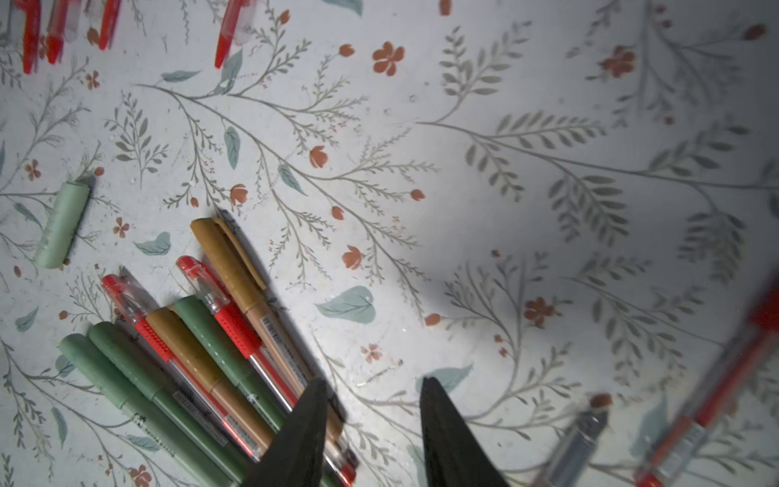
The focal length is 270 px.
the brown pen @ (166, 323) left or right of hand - left
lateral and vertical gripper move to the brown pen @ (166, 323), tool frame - left by 13 centimeters; down by 3 centimeters
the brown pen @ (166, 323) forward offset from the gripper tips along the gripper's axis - 6 centimeters
